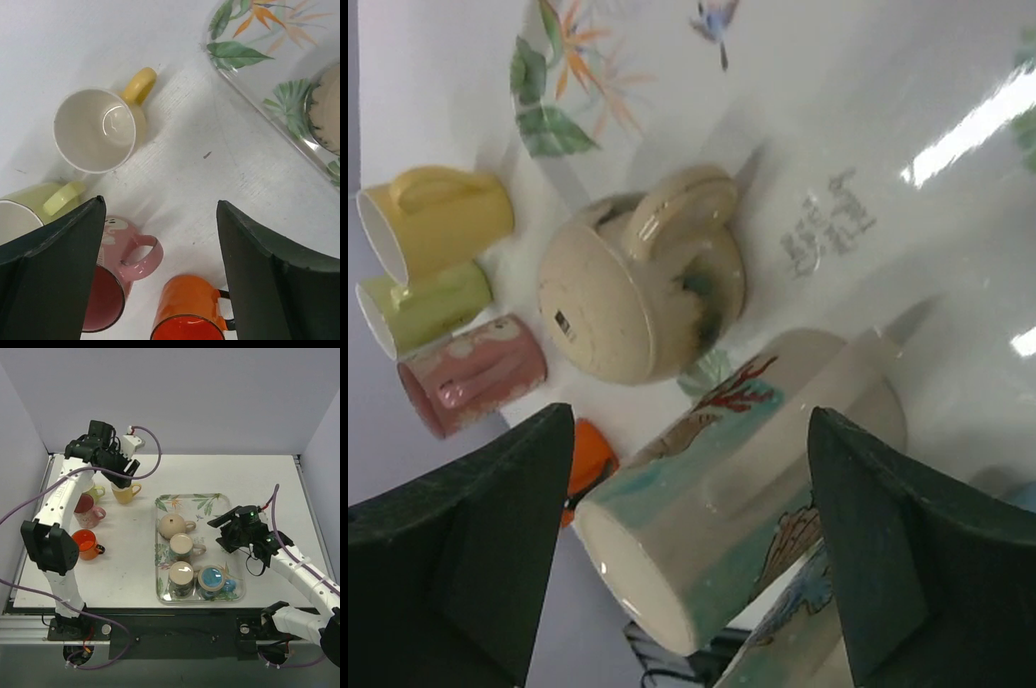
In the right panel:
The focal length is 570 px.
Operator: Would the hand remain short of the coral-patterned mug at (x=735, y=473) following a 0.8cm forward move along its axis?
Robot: Yes
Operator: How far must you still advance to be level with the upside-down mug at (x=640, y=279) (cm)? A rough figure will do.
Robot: 11
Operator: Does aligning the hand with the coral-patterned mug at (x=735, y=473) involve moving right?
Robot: Yes
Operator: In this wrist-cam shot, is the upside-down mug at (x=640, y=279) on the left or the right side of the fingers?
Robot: left
